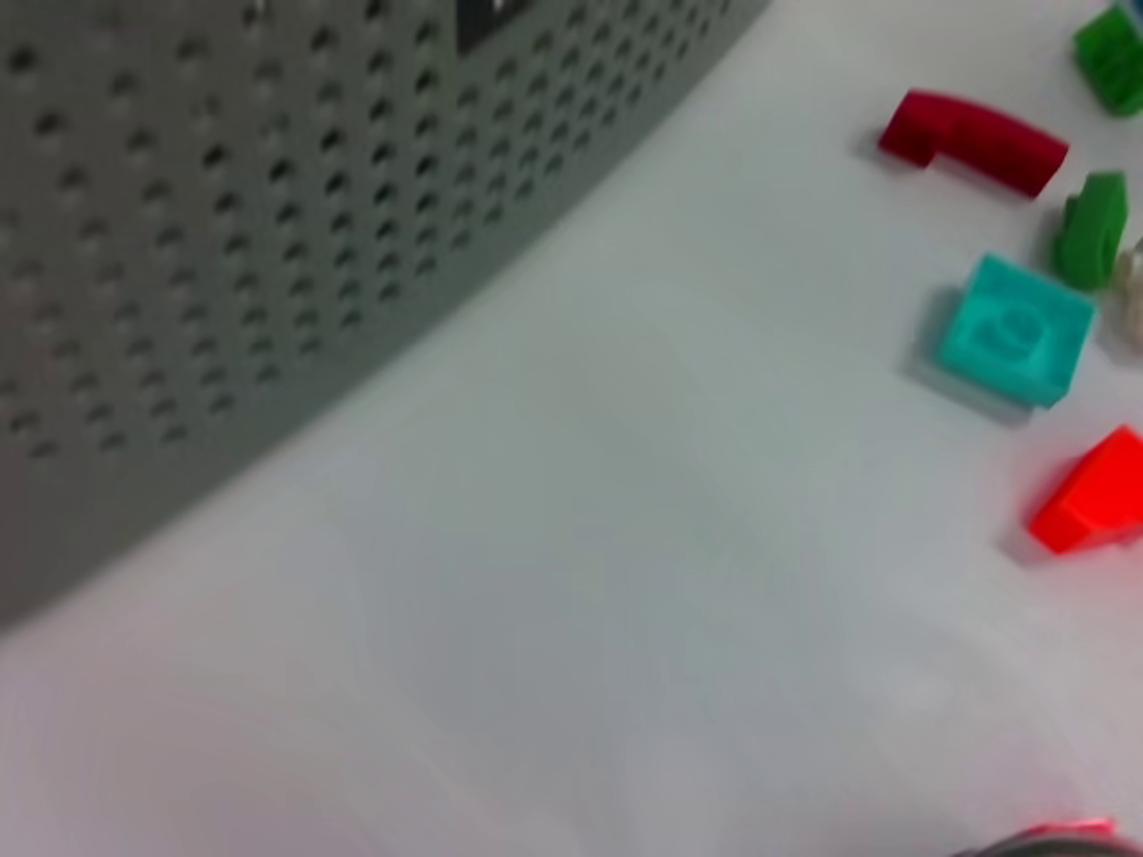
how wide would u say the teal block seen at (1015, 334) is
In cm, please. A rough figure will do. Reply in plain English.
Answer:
The true width of the teal block seen at (1015, 334) is 3 cm.
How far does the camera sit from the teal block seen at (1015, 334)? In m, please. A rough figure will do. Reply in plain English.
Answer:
From where the picture was taken, the teal block seen at (1015, 334) is about 0.28 m away.
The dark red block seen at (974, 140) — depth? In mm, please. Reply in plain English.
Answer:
The dark red block seen at (974, 140) appears at a camera distance of 314 mm.
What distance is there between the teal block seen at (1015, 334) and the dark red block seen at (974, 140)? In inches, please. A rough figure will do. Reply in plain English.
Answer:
The teal block seen at (1015, 334) and the dark red block seen at (974, 140) are 3 in apart.
